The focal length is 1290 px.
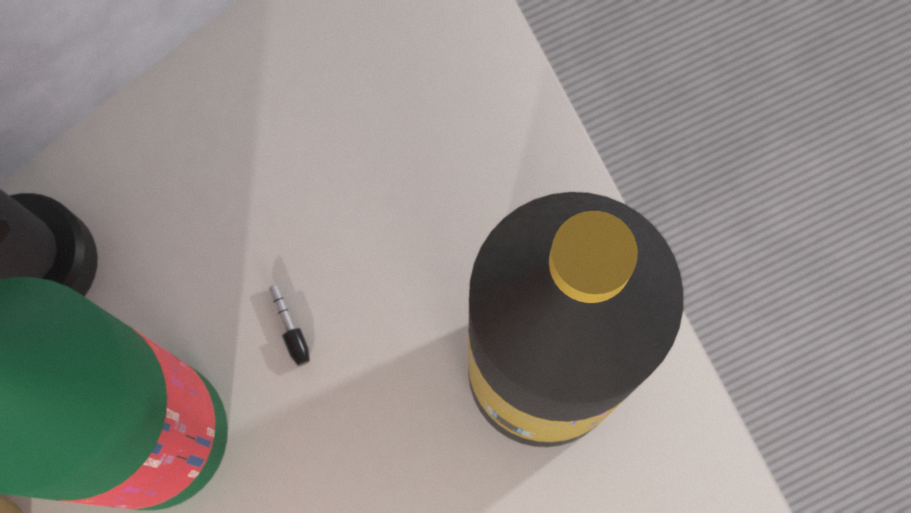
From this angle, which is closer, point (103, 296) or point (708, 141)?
point (103, 296)

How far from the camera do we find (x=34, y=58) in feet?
2.29

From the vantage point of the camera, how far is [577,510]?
2.413 ft

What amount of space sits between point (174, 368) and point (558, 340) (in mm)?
233

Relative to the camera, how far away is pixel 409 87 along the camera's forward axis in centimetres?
79.3

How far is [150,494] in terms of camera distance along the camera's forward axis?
2.153 feet

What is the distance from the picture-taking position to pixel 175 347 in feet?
2.49

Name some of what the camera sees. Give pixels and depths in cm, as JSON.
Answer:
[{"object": "plug", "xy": [291, 333], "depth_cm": 74.8}]

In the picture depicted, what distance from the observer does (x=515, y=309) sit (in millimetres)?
496

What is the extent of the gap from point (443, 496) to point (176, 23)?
324 millimetres

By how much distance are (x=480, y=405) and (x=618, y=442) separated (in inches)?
3.53

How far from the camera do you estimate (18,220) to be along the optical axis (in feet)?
2.21

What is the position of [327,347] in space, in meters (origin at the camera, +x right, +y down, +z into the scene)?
(-0.076, 0.053, 0.758)

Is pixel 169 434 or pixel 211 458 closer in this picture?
pixel 169 434

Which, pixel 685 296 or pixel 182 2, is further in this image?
pixel 685 296

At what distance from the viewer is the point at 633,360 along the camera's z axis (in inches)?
19.89

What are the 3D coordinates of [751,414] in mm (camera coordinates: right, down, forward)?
(356, 189, 1546)

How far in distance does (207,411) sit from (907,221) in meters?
1.15
